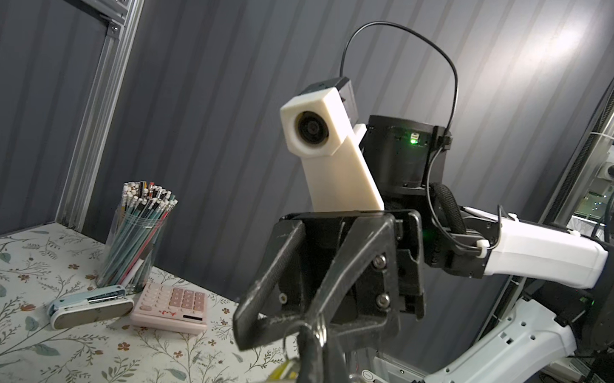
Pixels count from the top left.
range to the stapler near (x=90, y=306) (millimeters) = 464
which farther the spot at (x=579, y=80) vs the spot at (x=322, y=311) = spot at (x=579, y=80)
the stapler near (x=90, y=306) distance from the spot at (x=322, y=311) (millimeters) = 501
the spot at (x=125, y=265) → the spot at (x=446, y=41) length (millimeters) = 752
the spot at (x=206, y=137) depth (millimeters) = 665
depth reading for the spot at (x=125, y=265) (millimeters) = 537
